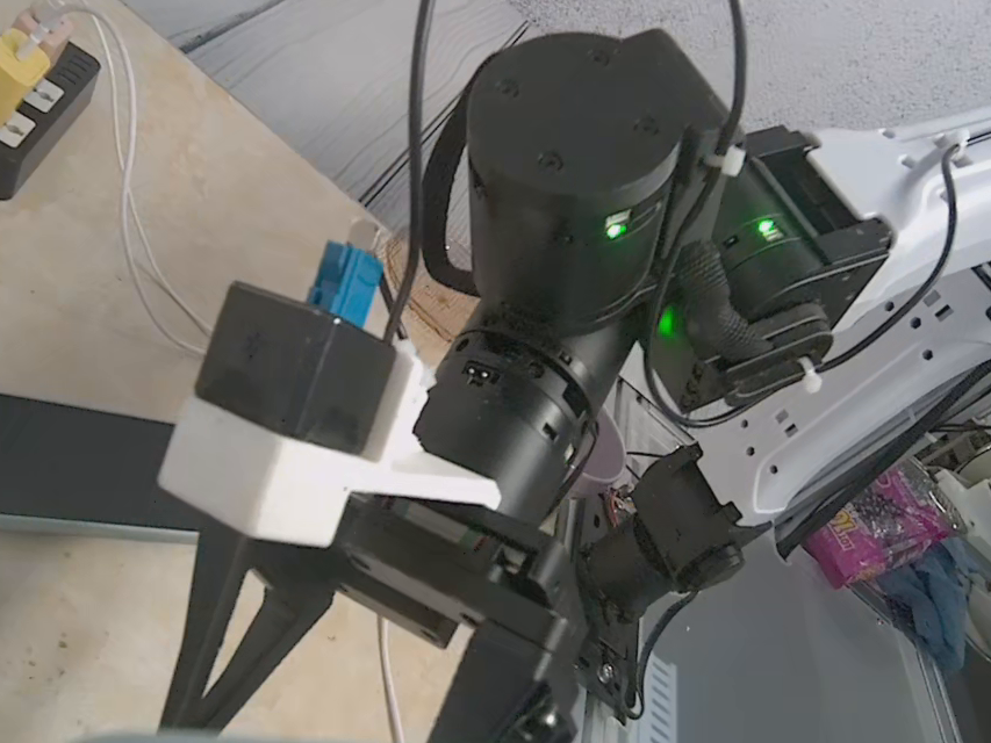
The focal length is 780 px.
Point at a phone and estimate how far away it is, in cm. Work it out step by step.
Position in the image: (58, 468)
Endpoints: (77, 533), (89, 409)
Span in pixels = √((89 − 77)² + (533 − 409)²) = 125 px
Real span ≈ 6.7 cm
Depth = focal length × real span ÷ span in pixels = 780 × 6.7 ÷ 125 = 41.8 cm
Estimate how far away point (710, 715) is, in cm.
61.5
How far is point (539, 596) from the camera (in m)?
0.210
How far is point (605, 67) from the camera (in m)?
0.203
